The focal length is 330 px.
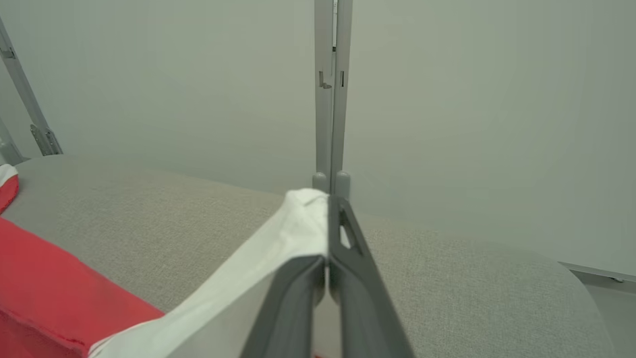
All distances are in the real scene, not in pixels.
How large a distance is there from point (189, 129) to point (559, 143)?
87.0cm

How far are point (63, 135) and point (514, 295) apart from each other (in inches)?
51.76

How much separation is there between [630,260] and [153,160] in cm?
126.2

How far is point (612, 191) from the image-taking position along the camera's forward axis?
67.2cm

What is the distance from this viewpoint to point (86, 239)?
0.466 metres

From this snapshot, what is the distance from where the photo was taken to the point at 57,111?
1.031 m

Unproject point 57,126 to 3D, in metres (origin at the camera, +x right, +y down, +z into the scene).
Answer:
(-0.852, -0.172, 1.069)

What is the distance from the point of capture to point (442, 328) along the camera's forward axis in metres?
0.363

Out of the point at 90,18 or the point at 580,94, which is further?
the point at 90,18

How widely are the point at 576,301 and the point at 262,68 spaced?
2.272 ft

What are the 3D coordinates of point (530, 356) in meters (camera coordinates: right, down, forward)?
(0.222, 0.185, 0.342)

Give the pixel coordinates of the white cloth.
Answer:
(208, 322)

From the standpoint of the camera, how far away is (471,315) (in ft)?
1.244

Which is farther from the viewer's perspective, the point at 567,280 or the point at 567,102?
the point at 567,102

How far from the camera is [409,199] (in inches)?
32.77

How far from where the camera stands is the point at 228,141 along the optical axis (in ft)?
2.916

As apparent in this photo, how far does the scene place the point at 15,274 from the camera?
20.7 cm
